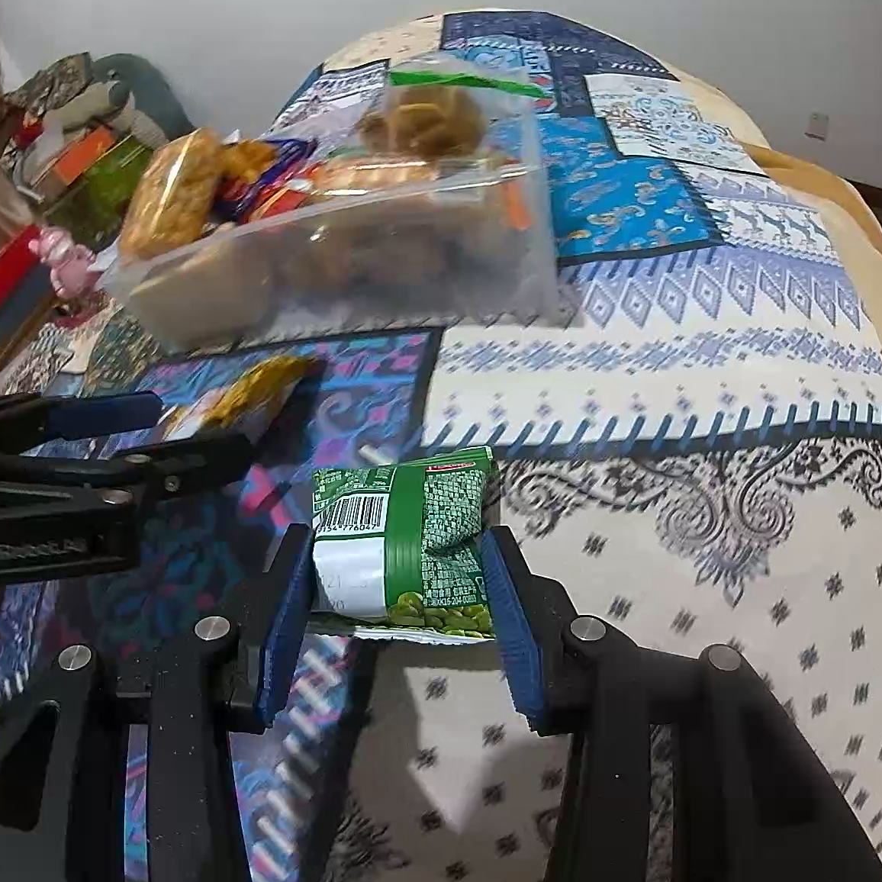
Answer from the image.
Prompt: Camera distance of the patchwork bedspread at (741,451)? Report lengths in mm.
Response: In camera coordinates, the patchwork bedspread at (741,451) has a depth of 129 millimetres.

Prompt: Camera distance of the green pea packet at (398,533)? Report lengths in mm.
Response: In camera coordinates, the green pea packet at (398,533) has a depth of 112 millimetres.

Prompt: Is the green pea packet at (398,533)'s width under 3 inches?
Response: Yes.

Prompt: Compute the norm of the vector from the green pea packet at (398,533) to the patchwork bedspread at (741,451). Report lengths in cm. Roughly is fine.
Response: As the crow flies, the green pea packet at (398,533) to the patchwork bedspread at (741,451) is 12 centimetres.

